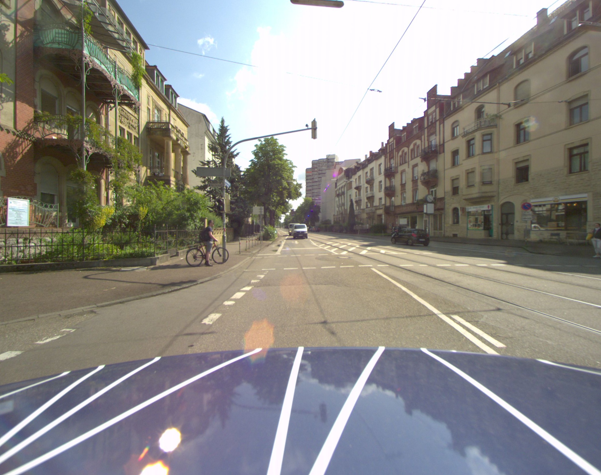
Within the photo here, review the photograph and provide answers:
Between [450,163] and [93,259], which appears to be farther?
[450,163]

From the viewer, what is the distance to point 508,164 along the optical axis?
21.8 metres

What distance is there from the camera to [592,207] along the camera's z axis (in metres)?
16.1

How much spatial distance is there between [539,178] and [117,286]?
28311 millimetres

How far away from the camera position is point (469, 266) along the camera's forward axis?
9.16 m

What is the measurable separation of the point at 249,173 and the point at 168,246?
19738 mm

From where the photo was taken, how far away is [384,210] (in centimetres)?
4478

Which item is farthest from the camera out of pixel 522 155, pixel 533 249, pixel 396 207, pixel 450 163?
pixel 396 207

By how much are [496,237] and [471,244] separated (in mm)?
4562

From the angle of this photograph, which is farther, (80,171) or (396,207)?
(396,207)

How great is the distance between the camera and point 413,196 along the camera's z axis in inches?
1458

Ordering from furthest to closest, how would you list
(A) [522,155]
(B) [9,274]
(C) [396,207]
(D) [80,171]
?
1. (C) [396,207]
2. (A) [522,155]
3. (D) [80,171]
4. (B) [9,274]

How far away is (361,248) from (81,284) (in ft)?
47.5

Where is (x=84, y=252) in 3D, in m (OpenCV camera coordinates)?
(-7.53, 0.52, 8.39)

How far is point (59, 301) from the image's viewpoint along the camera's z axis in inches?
218

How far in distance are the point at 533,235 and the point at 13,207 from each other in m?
31.3

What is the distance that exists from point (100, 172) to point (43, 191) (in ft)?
12.1

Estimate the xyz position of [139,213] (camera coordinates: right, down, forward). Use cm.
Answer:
(-818, -122, 1211)

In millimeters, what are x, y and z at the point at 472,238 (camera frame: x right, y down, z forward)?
(18222, 36, 25139)

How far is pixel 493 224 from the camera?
2333cm

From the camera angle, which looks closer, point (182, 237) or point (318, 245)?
point (182, 237)

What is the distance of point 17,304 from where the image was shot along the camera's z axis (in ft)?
17.3

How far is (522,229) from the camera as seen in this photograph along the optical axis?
2071cm
